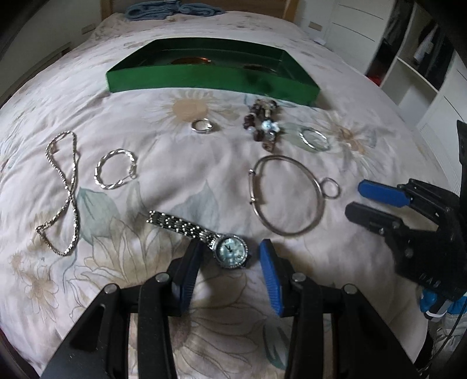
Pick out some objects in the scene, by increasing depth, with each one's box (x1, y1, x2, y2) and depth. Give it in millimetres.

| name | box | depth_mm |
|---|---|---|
| silver wristwatch | [147, 210, 248, 269] | 109 |
| silver ring | [94, 149, 136, 190] | 126 |
| silver ring | [299, 127, 330, 152] | 174 |
| green tray | [106, 38, 320, 105] | 255 |

